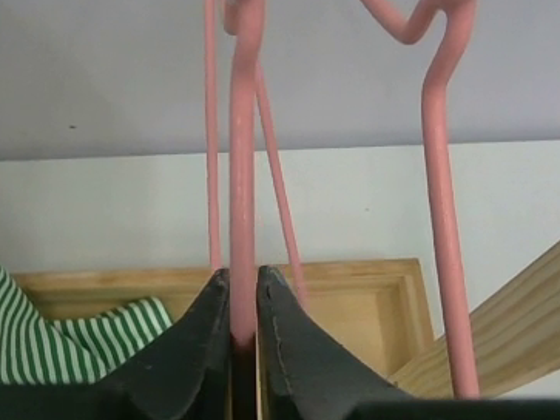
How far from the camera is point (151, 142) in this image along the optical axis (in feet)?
2.06

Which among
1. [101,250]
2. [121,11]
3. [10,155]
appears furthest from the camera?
[10,155]

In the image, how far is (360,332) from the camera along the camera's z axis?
56.3 centimetres

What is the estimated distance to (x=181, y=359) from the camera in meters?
0.09

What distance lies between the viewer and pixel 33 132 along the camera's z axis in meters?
0.59

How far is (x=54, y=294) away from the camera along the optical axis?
503 millimetres

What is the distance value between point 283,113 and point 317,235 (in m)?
0.13

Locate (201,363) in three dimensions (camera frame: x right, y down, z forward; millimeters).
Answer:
(-11, 22, 86)

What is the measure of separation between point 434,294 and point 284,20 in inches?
11.57

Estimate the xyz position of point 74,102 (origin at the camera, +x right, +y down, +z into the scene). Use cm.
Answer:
(-19.5, -10.2, 55.9)

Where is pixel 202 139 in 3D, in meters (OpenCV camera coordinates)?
(-0.083, -0.075, 0.636)

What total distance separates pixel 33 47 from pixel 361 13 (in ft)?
0.90

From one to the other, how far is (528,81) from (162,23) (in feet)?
1.18

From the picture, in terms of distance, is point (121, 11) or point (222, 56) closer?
point (121, 11)

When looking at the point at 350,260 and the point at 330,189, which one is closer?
the point at 350,260

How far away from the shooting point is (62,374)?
452mm

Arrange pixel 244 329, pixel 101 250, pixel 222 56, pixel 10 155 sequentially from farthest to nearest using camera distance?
pixel 10 155
pixel 101 250
pixel 222 56
pixel 244 329

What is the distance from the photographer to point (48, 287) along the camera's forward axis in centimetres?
50.1

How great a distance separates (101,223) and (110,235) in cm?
1.7

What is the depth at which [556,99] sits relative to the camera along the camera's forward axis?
63.6cm

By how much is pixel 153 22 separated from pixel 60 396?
483mm

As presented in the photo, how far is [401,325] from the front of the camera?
54.3cm
